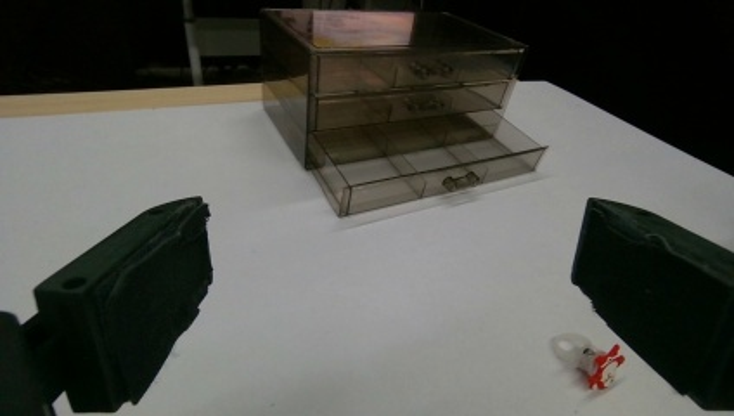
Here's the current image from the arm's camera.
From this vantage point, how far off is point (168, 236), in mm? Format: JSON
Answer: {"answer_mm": 73}
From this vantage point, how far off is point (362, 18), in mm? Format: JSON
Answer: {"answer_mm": 391}
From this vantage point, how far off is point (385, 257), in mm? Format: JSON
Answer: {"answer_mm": 266}
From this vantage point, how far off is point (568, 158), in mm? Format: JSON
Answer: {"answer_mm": 421}
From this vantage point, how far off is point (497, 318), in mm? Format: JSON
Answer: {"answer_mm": 239}
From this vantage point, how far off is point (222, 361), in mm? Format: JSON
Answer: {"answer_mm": 194}
